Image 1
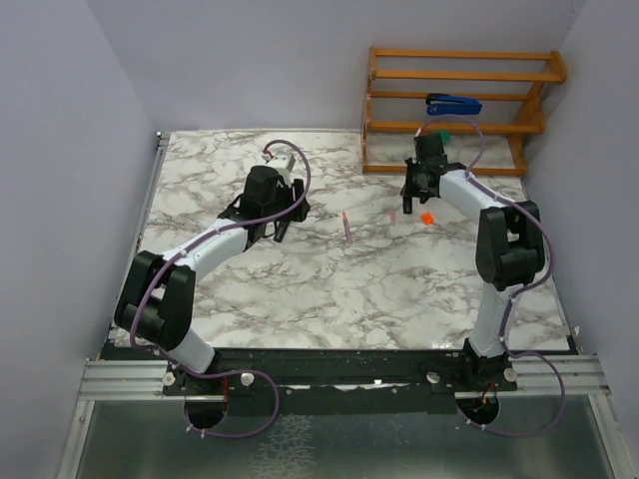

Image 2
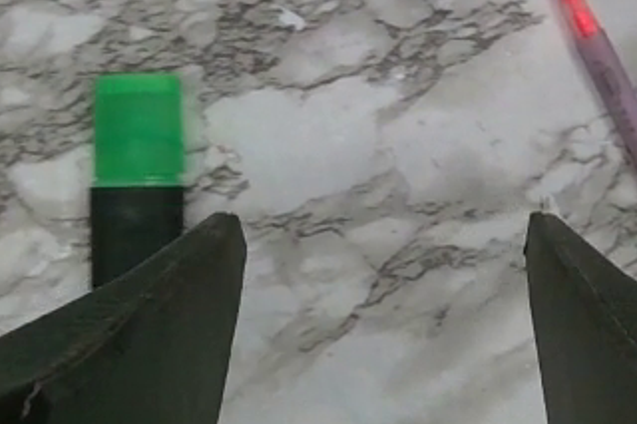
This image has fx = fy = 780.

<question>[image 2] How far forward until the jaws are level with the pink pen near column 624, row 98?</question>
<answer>11 centimeters</answer>
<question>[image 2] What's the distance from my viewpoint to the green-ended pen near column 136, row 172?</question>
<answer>23 centimeters</answer>
